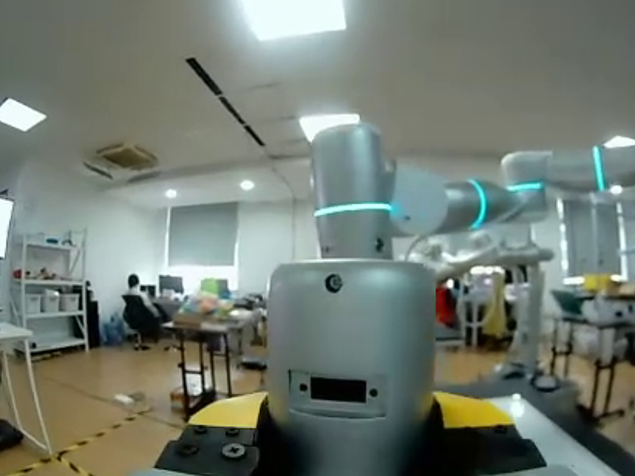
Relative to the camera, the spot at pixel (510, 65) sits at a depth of 2.00 m.
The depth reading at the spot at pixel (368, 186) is 0.39 m.
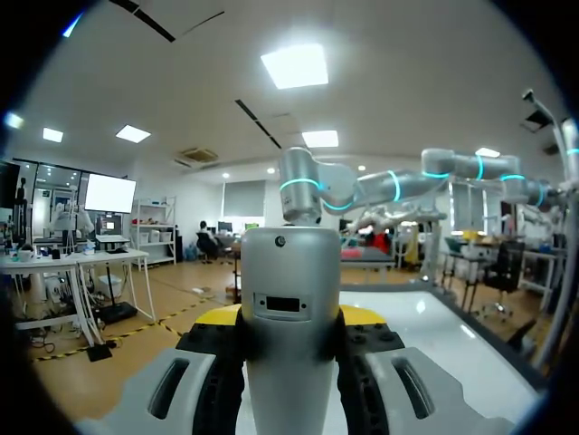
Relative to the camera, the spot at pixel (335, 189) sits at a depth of 0.50 m.
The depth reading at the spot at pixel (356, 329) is 0.08 m.
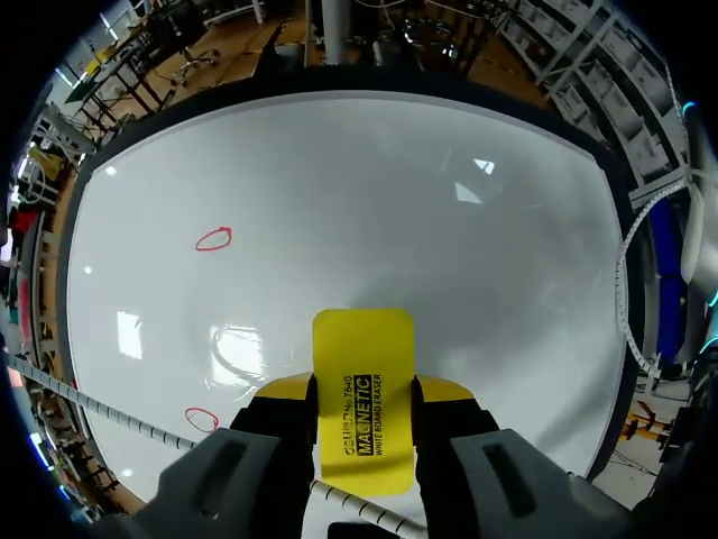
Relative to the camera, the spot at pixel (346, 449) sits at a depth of 0.08 m.
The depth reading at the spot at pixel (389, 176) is 0.17 m.
